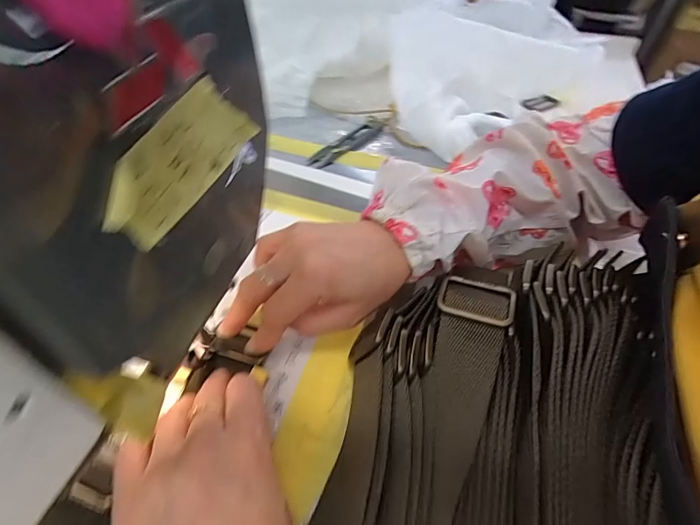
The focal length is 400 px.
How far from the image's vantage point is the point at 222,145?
0.121m

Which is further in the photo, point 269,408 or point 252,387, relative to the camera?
point 269,408

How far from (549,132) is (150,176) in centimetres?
30.4

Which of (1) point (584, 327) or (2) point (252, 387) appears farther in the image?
(1) point (584, 327)

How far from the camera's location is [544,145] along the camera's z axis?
0.304m

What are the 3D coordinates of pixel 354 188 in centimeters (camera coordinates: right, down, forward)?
(0.4, -7.3, 39.0)

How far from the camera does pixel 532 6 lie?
0.598m

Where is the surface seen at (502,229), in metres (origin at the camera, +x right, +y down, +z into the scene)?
(0.107, -0.024, 0.287)

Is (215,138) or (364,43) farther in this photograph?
(364,43)

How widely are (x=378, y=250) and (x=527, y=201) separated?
119mm

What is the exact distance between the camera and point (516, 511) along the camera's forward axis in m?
0.191

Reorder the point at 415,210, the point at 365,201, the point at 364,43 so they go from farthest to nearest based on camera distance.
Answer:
the point at 364,43 > the point at 365,201 > the point at 415,210

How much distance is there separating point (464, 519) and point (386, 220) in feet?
0.527

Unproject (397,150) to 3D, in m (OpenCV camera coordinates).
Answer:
(0.052, -0.124, 0.442)

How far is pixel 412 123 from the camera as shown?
44.3 cm

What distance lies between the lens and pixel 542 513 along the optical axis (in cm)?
19.0

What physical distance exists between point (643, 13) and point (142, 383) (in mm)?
2765

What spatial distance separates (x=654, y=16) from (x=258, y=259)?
271.1cm

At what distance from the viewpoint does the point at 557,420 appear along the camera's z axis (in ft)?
0.706

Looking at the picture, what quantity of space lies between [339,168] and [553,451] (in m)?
0.302

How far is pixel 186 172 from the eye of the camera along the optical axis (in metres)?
0.111

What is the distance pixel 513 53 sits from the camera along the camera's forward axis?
0.524 metres

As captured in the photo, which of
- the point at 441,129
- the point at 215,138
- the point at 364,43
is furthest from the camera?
the point at 364,43
